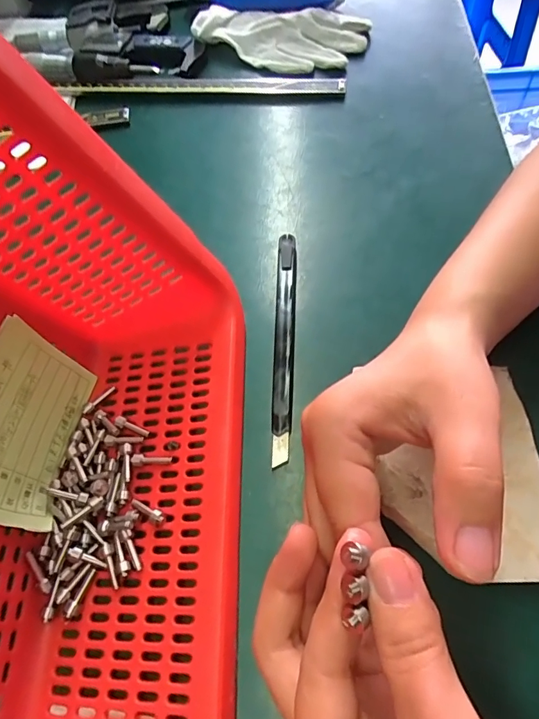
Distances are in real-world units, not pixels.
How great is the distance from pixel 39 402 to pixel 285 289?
0.157 metres

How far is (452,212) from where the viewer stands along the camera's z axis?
314mm

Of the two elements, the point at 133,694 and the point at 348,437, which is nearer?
the point at 348,437

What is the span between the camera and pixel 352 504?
0.515ft

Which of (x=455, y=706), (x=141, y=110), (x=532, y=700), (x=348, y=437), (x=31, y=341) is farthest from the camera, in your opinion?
(x=141, y=110)

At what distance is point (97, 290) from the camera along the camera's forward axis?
252 millimetres

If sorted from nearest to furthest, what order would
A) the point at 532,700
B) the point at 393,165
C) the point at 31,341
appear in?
1. the point at 532,700
2. the point at 31,341
3. the point at 393,165

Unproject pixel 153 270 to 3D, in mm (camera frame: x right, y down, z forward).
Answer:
(-64, -49, 247)

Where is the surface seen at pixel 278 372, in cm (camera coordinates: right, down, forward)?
(0.5, 0.8, 26.5)

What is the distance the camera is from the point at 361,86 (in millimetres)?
378

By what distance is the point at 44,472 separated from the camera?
0.240m

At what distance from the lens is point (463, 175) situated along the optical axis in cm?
32.5

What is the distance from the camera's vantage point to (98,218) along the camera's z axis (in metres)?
0.211

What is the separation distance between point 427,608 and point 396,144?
1.054 feet

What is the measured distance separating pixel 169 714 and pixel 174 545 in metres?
0.068

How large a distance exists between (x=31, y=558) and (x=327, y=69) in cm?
41.6

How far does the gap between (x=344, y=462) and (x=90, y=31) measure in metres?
0.448

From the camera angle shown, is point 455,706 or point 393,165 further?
point 393,165

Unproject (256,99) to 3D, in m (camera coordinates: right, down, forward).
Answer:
(-0.010, -0.218, 0.375)

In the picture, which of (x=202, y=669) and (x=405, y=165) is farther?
(x=405, y=165)

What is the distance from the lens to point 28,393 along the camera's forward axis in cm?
23.6

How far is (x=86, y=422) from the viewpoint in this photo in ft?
0.856

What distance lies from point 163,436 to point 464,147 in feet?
0.984
